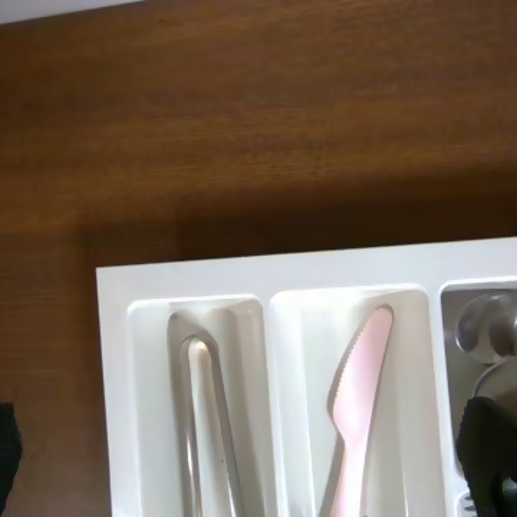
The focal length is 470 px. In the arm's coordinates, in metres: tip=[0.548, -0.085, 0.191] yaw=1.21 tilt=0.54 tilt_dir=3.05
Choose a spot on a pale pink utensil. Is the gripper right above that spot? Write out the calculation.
Pale pink utensil: at (358, 387)
Spot straight below the gripper: (289, 336)
Error right in the picture ≈ 0.040 m
Error up in the picture ≈ -0.030 m
Picture right, in the arm's axes = (cos(yaw), sin(yaw)) = (cos(1.21), sin(1.21)) = (0.353, 0.936)
Picture up, in the arm's axes = (-sin(yaw), cos(yaw)) = (-0.936, 0.353)
Move = error right * picture right + error up * picture up = 0.040 * (0.353, 0.936) + (-0.030) * (-0.936, 0.353) = (0.042, 0.027) m
Target = tip + move = (0.548, -0.085) + (0.042, 0.027) = (0.590, -0.058) m
Length of the move = sqrt(0.042^2 + 0.027^2) = 0.050 m
Lined up (within 0.02 m)? 0.050 >= 0.02, so no
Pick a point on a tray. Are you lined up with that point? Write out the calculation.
Tray: at (280, 306)
Spot straight below the gripper: (289, 336)
Error right in the picture ≈ -0.004 m
Error up in the picture ≈ 0.019 m
Picture right, in the arm's axes = (cos(yaw), sin(yaw)) = (cos(1.21), sin(1.21)) = (0.353, 0.936)
Picture up, in the arm's axes = (-sin(yaw), cos(yaw)) = (-0.936, 0.353)
Move = error right * picture right + error up * picture up = -0.004 * (0.353, 0.936) + 0.019 * (-0.936, 0.353) = (-0.019, 0.003) m
Target = tip + move = (0.548, -0.085) + (-0.019, 0.003) = (0.529, -0.082) m
Length of the move = sqrt((-0.019)^2 + 0.003^2) = 0.019 m
Lined up (within 0.02 m)? 0.019 < 0.02, so yes
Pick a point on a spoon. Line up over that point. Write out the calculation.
Spoon: at (507, 325)
Spot straight below the gripper: (289, 336)
Error right in the picture ≈ 0.120 m
Error up in the picture ≈ 0.009 m
Picture right, in the arm's axes = (cos(yaw), sin(yaw)) = (cos(1.21), sin(1.21)) = (0.353, 0.936)
Picture up, in the arm's axes = (-sin(yaw), cos(yaw)) = (-0.936, 0.353)
Move = error right * picture right + error up * picture up = 0.120 * (0.353, 0.936) + 0.009 * (-0.936, 0.353) = (0.034, 0.115) m
Target = tip + move = (0.548, -0.085) + (0.034, 0.115) = (0.582, 0.030) m
Length of the move = sqrt(0.034^2 + 0.115^2) = 0.120 m
Lined up already (within 0.02 m)? 0.120 >= 0.02, so no
